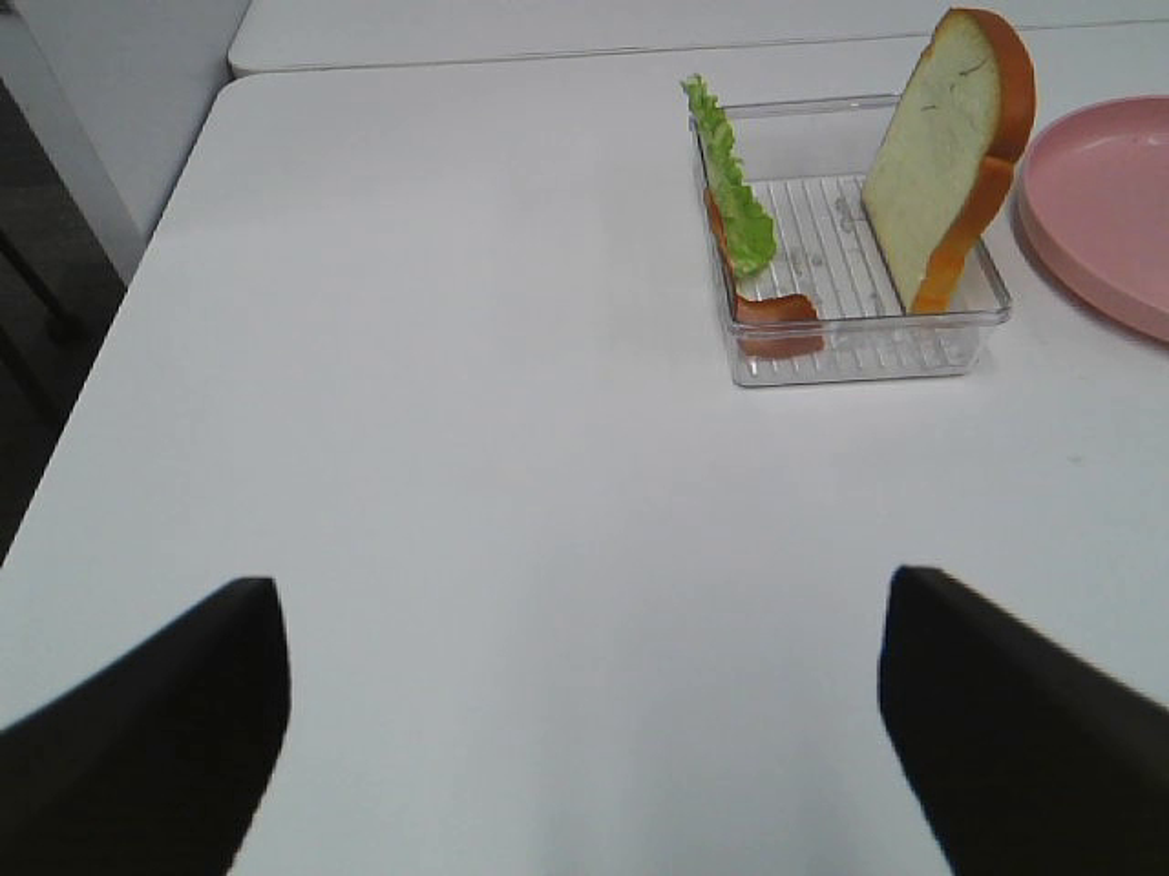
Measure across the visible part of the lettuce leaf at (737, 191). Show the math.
Physical size: about 10.2 cm
Endpoints: (711, 93), (759, 271)
Size in pixels = sqrt((759 - 711)^2 + (271 - 93)^2) = 184 px
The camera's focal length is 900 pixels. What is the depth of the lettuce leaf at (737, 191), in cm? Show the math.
Distance = focal length * physical size / size in pixels = 900 * 10.2 / 184 = 49.9 cm
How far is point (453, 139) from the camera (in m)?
0.623
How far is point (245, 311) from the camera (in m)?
0.521
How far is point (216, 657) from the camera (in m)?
0.099
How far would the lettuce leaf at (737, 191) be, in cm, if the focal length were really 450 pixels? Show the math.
Distance = focal length * physical size / size in pixels = 450 * 10.2 / 184 = 24.9 cm
